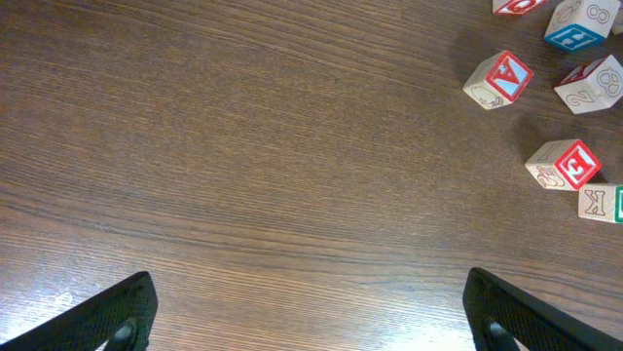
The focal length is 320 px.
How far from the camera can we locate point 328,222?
0.259 meters

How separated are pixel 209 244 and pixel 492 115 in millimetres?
260

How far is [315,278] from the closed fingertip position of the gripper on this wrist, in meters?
0.172

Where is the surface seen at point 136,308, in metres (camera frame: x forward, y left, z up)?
(0.085, 0.048, -0.036)

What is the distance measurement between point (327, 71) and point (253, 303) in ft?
0.648

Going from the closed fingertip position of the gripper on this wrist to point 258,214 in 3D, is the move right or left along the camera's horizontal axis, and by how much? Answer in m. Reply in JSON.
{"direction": "left", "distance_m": 0.043}

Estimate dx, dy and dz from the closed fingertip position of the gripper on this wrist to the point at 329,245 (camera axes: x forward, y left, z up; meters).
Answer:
(0.165, -0.015, -0.023)

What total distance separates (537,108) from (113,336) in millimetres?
331

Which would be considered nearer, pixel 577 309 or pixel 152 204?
pixel 152 204

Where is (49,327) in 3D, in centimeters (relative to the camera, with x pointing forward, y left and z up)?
(6.3, 5.3, -3.0)

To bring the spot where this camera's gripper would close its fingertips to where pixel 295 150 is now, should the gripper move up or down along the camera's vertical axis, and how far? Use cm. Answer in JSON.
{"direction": "up", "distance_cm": 5.4}

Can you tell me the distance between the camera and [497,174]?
0.894 ft

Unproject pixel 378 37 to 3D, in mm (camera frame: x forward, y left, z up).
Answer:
(260, -54, 114)

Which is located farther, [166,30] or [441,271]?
[441,271]

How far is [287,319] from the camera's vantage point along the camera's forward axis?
0.847ft

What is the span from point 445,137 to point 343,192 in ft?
0.325

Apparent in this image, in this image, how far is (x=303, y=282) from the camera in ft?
0.848

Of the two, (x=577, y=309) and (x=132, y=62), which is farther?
(x=577, y=309)

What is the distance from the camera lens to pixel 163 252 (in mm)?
248

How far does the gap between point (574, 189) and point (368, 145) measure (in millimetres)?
165

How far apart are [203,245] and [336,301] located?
0.117 m

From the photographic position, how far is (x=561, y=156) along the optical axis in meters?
0.244

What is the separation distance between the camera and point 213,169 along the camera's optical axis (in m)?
0.250

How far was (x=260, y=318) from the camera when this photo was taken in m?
0.256

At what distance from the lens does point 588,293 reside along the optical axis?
283 millimetres
